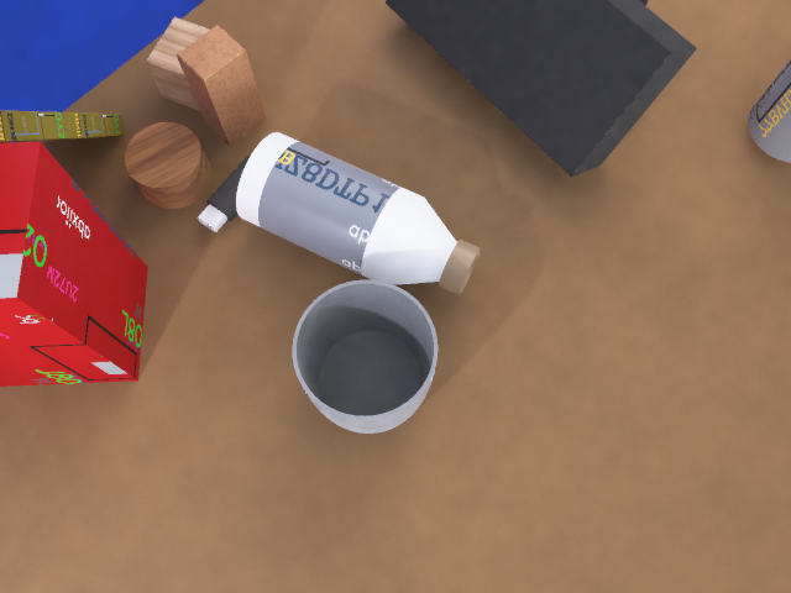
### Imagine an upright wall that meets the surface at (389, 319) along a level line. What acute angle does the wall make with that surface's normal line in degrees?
84

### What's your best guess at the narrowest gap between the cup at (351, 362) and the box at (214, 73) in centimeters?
14.8

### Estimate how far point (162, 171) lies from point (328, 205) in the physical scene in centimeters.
11.5

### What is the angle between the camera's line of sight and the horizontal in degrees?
70

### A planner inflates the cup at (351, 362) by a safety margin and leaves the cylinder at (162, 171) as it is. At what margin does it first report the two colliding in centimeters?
12.9

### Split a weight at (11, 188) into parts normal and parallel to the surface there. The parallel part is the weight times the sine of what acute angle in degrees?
0

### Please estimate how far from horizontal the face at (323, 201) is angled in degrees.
20

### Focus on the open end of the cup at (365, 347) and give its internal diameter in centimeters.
6.9

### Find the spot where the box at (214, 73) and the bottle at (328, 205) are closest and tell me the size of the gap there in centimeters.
3.8

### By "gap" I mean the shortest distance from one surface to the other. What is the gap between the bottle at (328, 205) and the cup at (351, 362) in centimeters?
1.6

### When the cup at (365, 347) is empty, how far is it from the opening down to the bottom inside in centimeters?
6.6

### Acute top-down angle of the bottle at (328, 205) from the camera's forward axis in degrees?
63

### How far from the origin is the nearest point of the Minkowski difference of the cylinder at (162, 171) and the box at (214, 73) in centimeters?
1.6

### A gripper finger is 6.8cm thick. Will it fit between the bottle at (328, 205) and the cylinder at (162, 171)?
No

